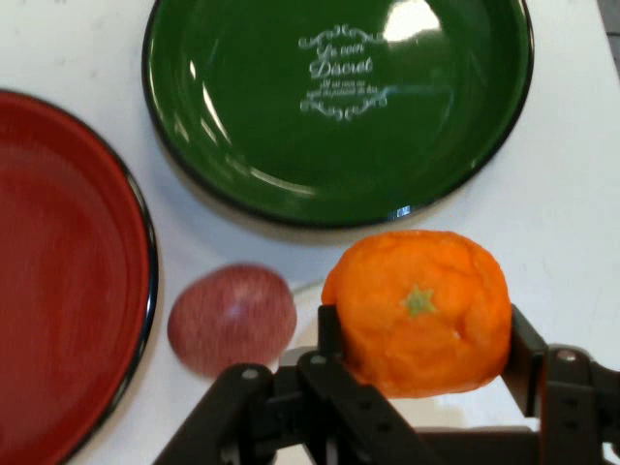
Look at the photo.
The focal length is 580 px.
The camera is 33.3 centimeters above the tabletop.
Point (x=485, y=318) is 17.6 centimeters above the tabletop.
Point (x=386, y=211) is 1.9 centimeters above the tabletop.
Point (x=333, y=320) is 16.6 centimeters above the tabletop.
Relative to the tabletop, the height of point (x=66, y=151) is 2.3 centimeters.
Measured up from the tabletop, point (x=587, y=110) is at 0.0 centimeters.
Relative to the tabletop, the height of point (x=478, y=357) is 17.4 centimeters.
